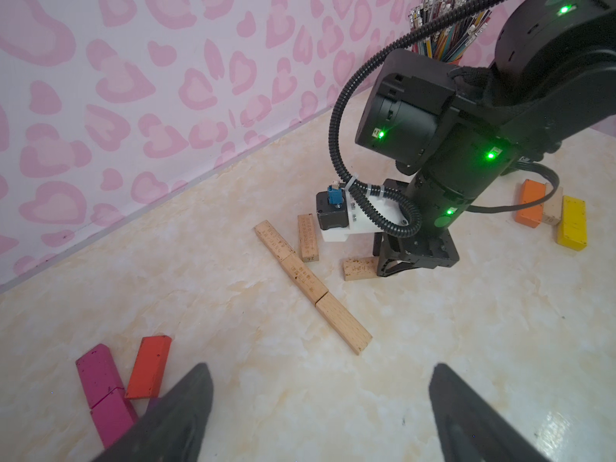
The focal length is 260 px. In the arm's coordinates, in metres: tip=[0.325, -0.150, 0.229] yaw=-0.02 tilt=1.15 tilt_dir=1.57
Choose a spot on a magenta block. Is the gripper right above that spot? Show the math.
Magenta block: at (96, 368)
Where the gripper would land: (328, 424)
Offset right in the picture: about -0.265 m
Offset up in the picture: about 0.048 m
Picture right, in the arm's axes = (cos(yaw), sin(yaw)) = (cos(-0.02), sin(-0.02)) = (1.000, -0.020)
Picture up, in the arm's axes = (-sin(yaw), cos(yaw)) = (0.020, 1.000)
Move = offset right * picture right + offset up * picture up = -0.265 * (1.000, -0.020) + 0.048 * (0.020, 1.000) = (-0.264, 0.053) m
New position = tip + move = (0.325, -0.150) + (-0.264, 0.053) = (0.061, -0.097) m
Distance to move = sqrt((-0.264)^2 + 0.053^2) = 0.269 m
Lined up (within 0.02 m)? 0.269 >= 0.02, so no
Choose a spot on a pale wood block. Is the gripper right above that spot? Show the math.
Pale wood block: at (329, 307)
Where the gripper would land: (328, 424)
Offset right in the picture: about 0.003 m
Offset up in the picture: about 0.112 m
Picture right, in the arm's axes = (cos(yaw), sin(yaw)) = (cos(-0.02), sin(-0.02)) = (1.000, -0.020)
Picture up, in the arm's axes = (-sin(yaw), cos(yaw)) = (0.020, 1.000)
Move = offset right * picture right + offset up * picture up = 0.003 * (1.000, -0.020) + 0.112 * (0.020, 1.000) = (0.005, 0.112) m
New position = tip + move = (0.325, -0.150) + (0.005, 0.112) = (0.330, -0.038) m
Distance to move = sqrt(0.005^2 + 0.112^2) = 0.112 m
Lined up (within 0.02 m)? 0.112 >= 0.02, so no
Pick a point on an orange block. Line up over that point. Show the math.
Orange block: at (147, 374)
Where the gripper would land: (328, 424)
Offset right in the picture: about -0.203 m
Offset up in the picture: about 0.042 m
Picture right, in the arm's axes = (cos(yaw), sin(yaw)) = (cos(-0.02), sin(-0.02)) = (1.000, -0.020)
Picture up, in the arm's axes = (-sin(yaw), cos(yaw)) = (0.020, 1.000)
Move = offset right * picture right + offset up * picture up = -0.203 * (1.000, -0.020) + 0.042 * (0.020, 1.000) = (-0.202, 0.046) m
New position = tip + move = (0.325, -0.150) + (-0.202, 0.046) = (0.123, -0.104) m
Distance to move = sqrt((-0.202)^2 + 0.046^2) = 0.207 m
Lined up before the move (within 0.02 m)? 0.207 >= 0.02, so no
